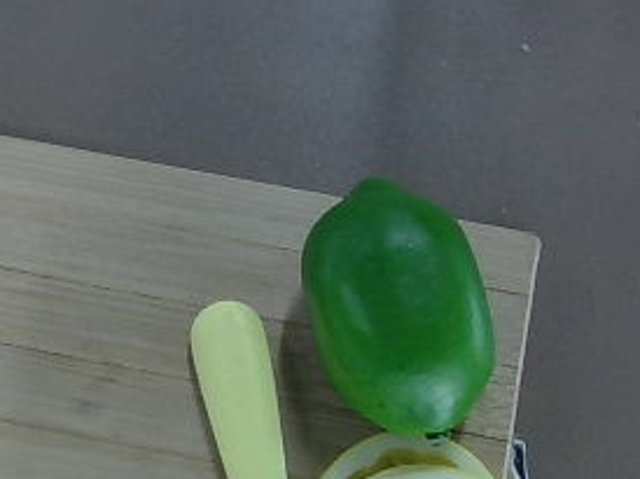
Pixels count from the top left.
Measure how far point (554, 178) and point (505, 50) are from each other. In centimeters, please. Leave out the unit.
4.7

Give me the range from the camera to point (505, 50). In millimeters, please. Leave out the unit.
367

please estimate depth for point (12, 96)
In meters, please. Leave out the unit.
0.355

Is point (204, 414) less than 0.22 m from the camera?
No.

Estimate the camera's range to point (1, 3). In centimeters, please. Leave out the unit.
36.3

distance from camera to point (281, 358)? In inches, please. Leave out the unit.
12.7

